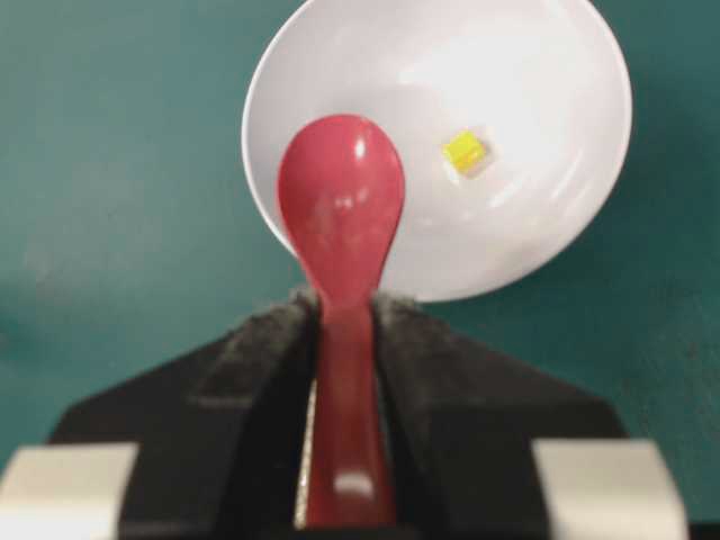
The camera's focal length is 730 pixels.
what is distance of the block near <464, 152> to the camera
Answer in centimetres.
32.3 cm

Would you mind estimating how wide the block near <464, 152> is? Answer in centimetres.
1.5 cm

